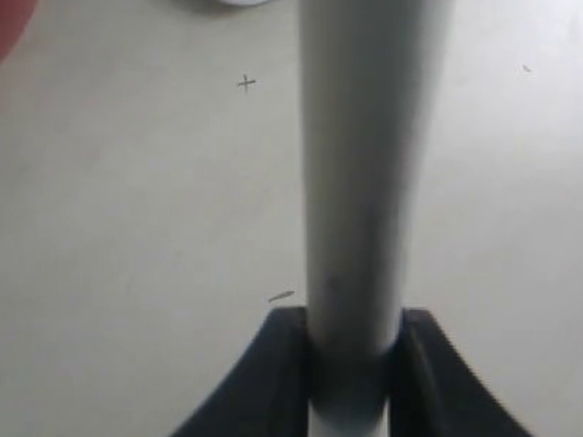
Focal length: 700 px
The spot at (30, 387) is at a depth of 298 mm.
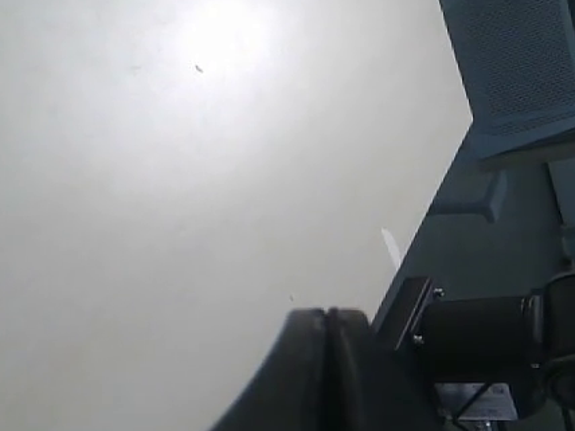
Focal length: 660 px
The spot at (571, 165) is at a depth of 4484 mm.
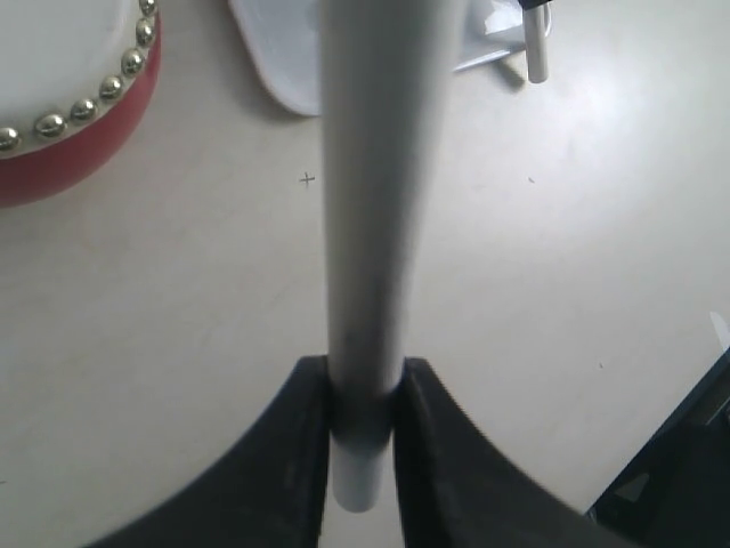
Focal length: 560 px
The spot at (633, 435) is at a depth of 463 mm.
